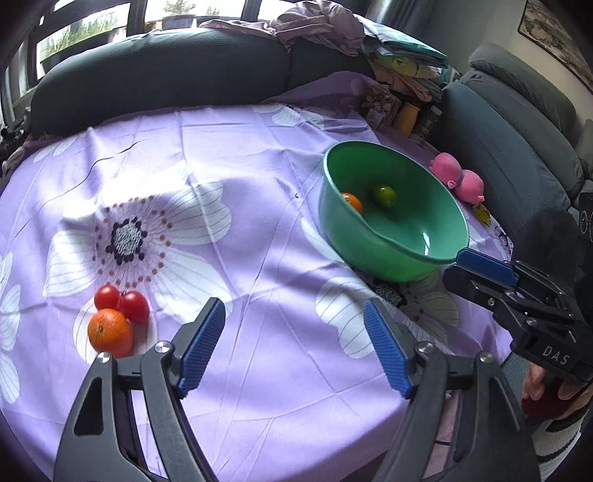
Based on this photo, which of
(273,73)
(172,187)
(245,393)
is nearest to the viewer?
(245,393)

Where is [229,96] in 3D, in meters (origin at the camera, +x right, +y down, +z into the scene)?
(-0.168, -0.357, 0.457)

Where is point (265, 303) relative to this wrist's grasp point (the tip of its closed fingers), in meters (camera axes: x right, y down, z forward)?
(-0.029, 0.020, 0.068)

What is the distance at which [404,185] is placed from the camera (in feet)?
1.053

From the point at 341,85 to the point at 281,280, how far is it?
1.885ft

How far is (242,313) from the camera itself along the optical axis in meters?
0.191

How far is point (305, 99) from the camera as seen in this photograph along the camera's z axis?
0.520 metres

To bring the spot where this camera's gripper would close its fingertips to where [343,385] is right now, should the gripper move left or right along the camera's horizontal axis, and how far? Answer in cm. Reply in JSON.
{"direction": "right", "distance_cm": 3.7}

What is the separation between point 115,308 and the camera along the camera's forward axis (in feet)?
0.476

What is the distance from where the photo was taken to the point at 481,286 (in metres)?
0.104

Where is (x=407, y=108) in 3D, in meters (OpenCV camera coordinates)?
(0.363, -0.441, 0.591)

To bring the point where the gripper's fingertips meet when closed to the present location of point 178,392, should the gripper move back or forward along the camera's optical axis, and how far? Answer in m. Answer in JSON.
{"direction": "back", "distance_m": 0.075}

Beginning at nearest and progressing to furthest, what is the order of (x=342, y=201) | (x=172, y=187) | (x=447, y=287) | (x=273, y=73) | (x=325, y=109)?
(x=447, y=287) → (x=342, y=201) → (x=172, y=187) → (x=273, y=73) → (x=325, y=109)

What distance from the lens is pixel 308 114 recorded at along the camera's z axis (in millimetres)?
463

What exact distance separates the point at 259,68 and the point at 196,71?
0.161 metres

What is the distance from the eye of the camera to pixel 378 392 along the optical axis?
0.473 ft

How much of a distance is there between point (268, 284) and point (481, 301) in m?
0.176

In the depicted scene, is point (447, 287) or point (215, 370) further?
point (215, 370)

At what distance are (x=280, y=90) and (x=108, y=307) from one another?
0.610 meters

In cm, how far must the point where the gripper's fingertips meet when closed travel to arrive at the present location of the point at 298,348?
7.0

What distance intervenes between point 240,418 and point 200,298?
11.1 cm

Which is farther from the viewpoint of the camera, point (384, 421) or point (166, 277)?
point (166, 277)

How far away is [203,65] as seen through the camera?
14.96 inches

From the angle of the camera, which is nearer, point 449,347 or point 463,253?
point 463,253

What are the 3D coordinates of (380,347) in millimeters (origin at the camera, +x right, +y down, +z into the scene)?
(37, 48, 91)

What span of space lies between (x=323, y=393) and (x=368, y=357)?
1.82 inches

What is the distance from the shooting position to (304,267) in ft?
0.668
